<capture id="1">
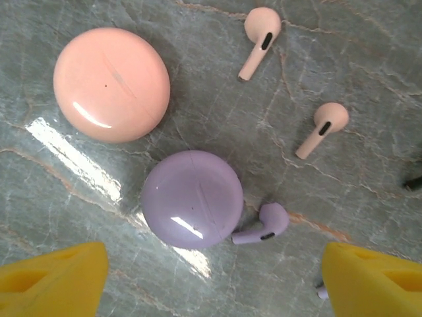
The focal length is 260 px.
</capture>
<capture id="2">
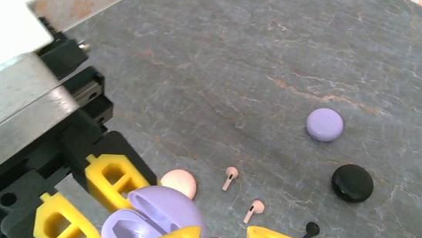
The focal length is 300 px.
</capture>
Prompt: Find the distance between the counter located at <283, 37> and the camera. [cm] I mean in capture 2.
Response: Approx. 52.9 centimetres

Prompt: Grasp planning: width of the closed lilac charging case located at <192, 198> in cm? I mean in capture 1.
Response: Approx. 4.9 centimetres

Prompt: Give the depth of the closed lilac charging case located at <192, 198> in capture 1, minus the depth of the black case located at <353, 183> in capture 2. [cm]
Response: -24.6 centimetres

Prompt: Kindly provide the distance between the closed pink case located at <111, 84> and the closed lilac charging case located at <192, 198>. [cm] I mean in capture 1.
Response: Approx. 6.1 centimetres

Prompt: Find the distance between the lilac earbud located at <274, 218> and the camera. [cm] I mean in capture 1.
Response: Approx. 13.4 centimetres

